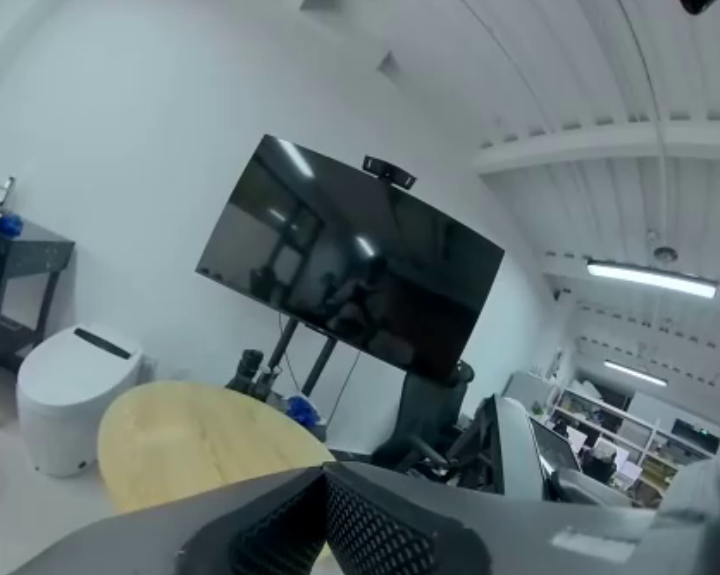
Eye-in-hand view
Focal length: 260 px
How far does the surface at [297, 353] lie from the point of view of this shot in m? 1.414 metres
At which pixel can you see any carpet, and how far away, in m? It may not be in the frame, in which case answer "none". none
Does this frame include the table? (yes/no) Yes
